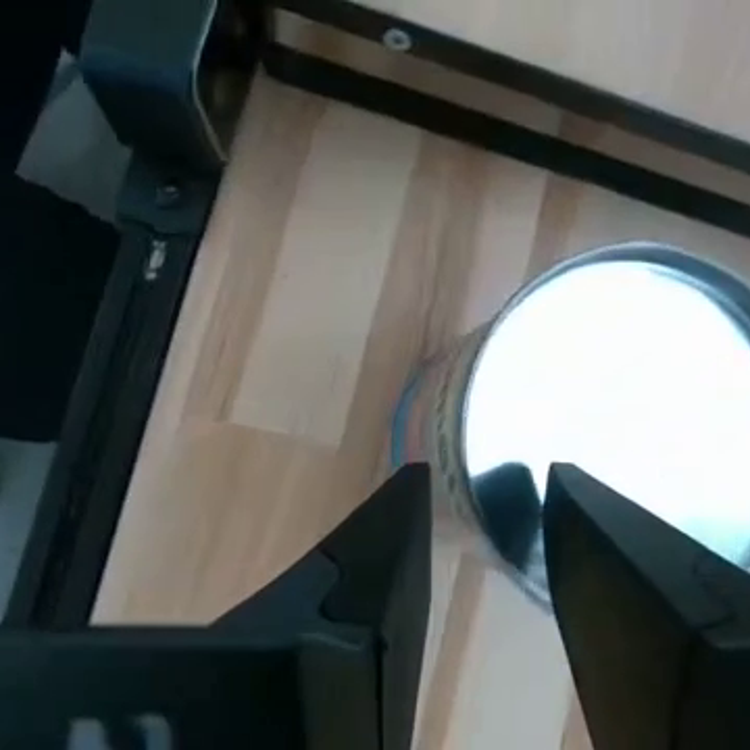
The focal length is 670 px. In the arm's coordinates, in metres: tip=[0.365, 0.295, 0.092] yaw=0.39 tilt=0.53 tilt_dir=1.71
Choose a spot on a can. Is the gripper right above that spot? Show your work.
Can: pixel (632, 373)
Where the gripper would land: (490, 493)
Error right in the image ≈ 0.024 m
Error up in the image ≈ 0.021 m
Image right, in the arm's axes = (cos(yaw), sin(yaw)) = (cos(0.39), sin(0.39)) = (0.925, 0.380)
Image up, in the arm's axes = (-sin(yaw), cos(yaw)) = (-0.380, 0.925)
Move = error right × image right + error up × image up = 0.024 × (0.925, 0.380) + 0.021 × (-0.380, 0.925) = (0.014, 0.029) m
New position = tip + move = (0.365, 0.295) + (0.014, 0.029) = (0.379, 0.324) m
Length of the move = √(0.014² + 0.029²) = 0.032 m
Lined up (within 0.02 m)? 0.032 ≥ 0.02, so no
